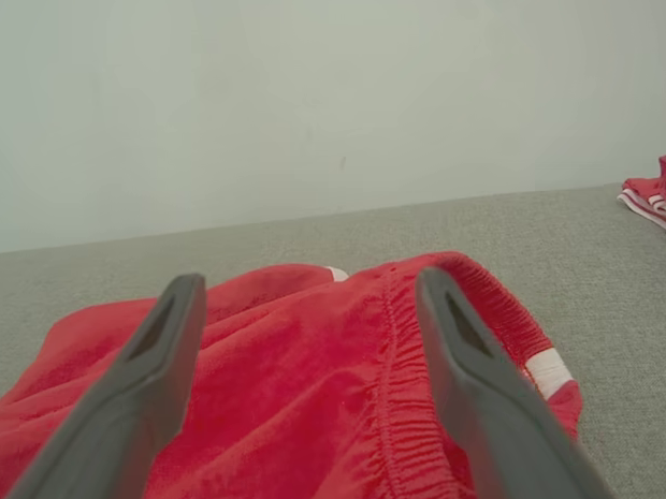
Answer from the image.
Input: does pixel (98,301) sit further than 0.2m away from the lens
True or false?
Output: True
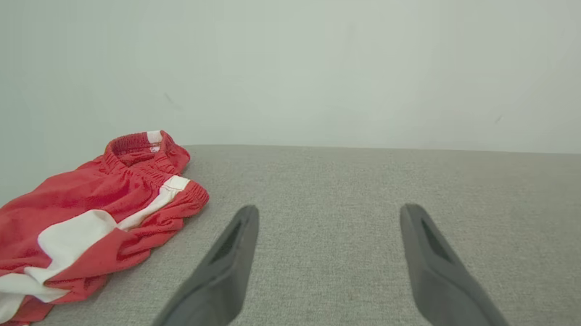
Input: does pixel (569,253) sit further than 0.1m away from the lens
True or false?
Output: True
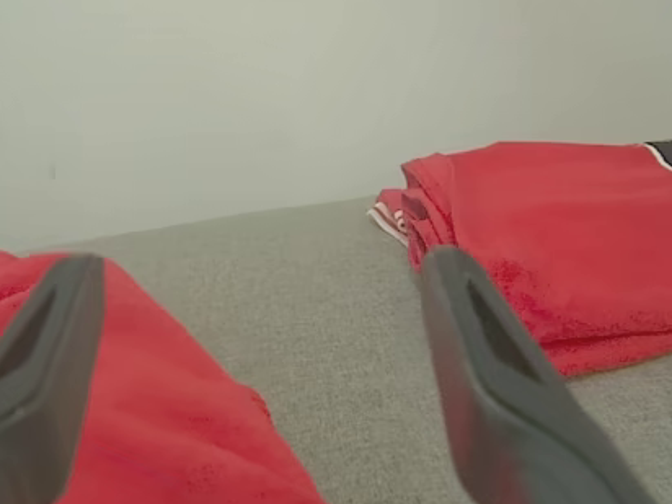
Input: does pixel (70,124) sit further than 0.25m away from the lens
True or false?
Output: True
